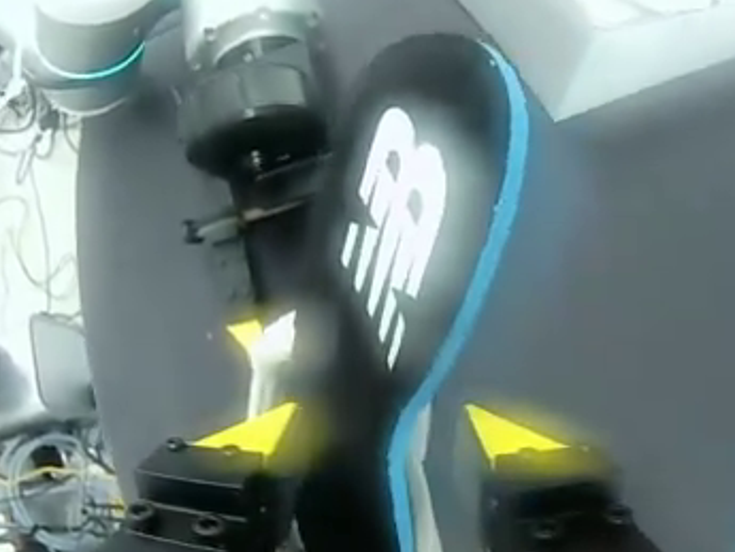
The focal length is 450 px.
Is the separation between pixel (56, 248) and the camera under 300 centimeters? yes
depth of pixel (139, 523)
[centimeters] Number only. 7.0
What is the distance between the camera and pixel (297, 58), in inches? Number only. 8.1
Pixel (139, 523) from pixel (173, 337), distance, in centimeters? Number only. 23.9
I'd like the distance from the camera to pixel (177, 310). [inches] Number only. 11.7
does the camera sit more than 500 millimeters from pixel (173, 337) no
